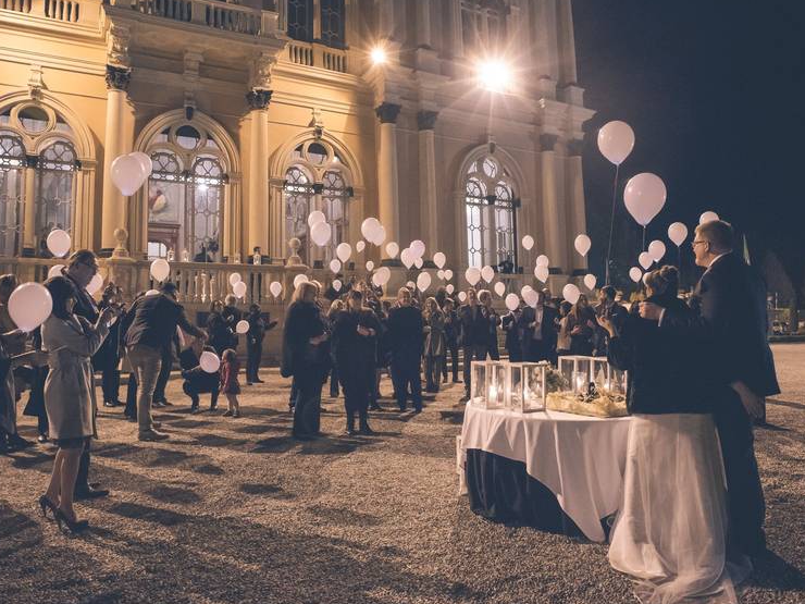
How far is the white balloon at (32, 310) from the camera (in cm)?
370.9
